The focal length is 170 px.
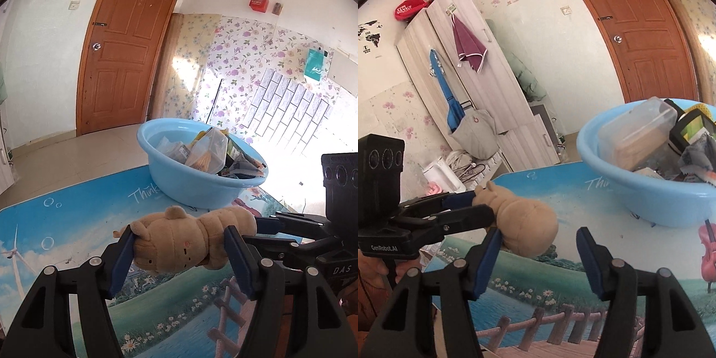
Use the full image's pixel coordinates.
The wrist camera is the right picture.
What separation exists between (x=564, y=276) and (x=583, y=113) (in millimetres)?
1562

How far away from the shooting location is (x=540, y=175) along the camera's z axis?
364mm

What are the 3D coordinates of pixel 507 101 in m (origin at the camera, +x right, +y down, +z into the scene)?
(-0.169, -0.437, 0.869)

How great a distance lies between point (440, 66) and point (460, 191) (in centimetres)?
78.3

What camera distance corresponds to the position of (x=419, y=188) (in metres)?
0.903

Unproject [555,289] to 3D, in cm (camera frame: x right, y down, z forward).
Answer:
(1.9, 11.8, 15.1)

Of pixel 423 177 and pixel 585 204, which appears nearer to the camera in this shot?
pixel 585 204

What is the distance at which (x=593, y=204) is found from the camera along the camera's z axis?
0.760 feet

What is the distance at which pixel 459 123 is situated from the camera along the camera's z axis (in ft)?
2.986

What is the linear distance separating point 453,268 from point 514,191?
0.290m

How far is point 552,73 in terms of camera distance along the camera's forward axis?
1.306 meters

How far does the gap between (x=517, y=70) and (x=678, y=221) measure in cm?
127.4

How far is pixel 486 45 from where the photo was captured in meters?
0.653

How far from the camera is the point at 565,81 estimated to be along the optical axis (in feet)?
4.359

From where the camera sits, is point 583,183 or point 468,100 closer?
point 583,183

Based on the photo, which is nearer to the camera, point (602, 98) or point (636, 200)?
point (636, 200)

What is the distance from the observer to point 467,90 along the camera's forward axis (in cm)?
87.1
